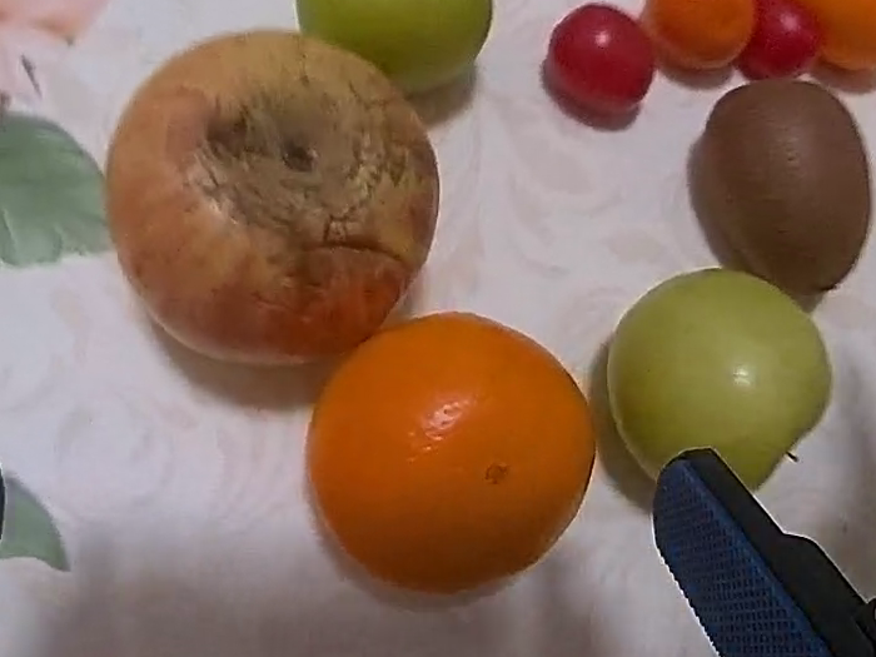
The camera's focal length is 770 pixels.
Swiping on a touchscreen showing this image from the brown kiwi straight over to the wrinkled apple, would the swipe go left or right?
=> left
From the camera's view, which way should the wrinkled apple be slid if it is meant to get closer to the brown kiwi sideways: left or right?
=> right
Once the picture is rotated 180 degrees, which would have the larger top-origin y pixel value, the big orange at column 448, row 453 or the wrinkled apple?
=> the wrinkled apple
Rotate this image 180 degrees: would the big orange at column 448, row 453 then appear lower than the brown kiwi?
=> no
